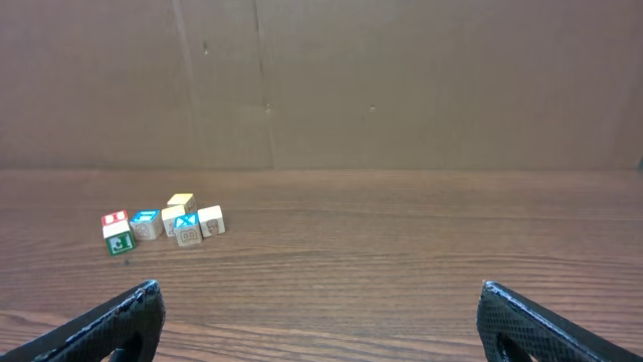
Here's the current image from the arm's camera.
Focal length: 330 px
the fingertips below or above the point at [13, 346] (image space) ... above
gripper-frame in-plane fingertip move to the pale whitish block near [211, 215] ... left: 14.8 centimeters, down: 15.8 centimeters
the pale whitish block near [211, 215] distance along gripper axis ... 31.2 centimeters
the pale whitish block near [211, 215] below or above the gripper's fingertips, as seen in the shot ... above
